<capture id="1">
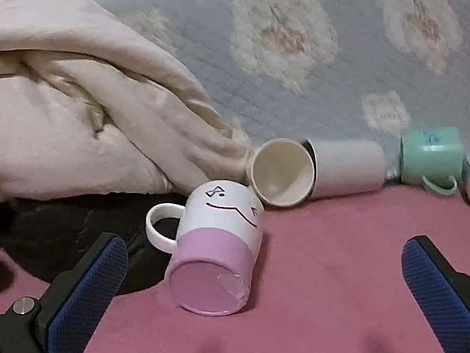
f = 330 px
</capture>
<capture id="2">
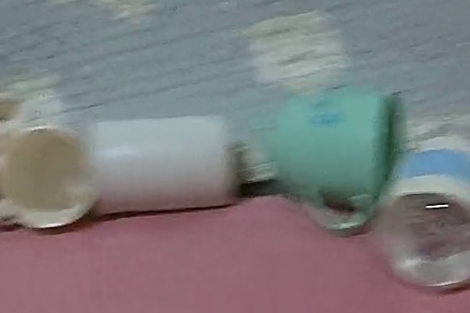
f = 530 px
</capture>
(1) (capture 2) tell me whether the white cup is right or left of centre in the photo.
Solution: left
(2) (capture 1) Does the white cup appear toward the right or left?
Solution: right
